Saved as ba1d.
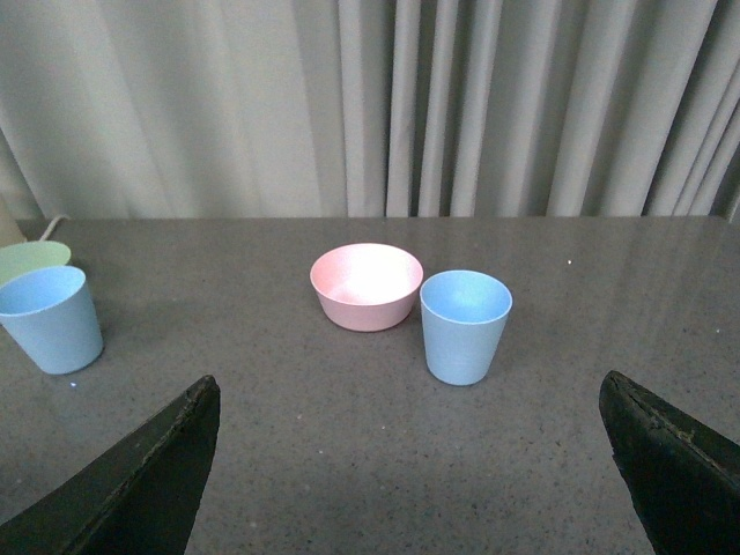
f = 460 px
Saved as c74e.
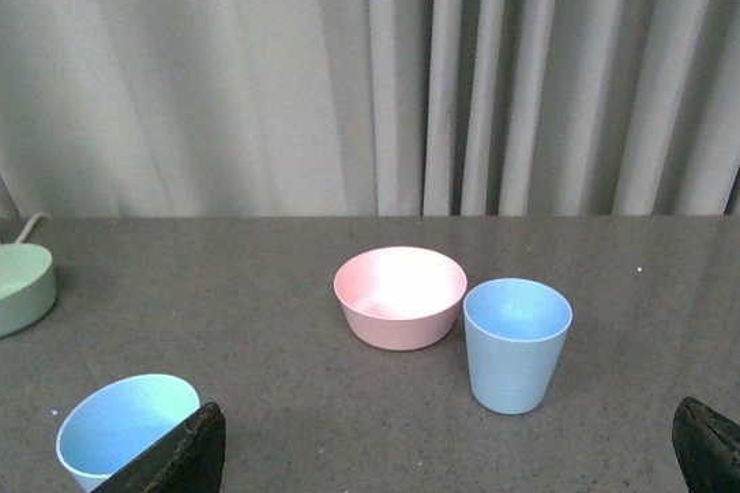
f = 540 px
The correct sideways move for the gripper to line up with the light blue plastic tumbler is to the right.
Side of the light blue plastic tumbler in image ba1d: left.
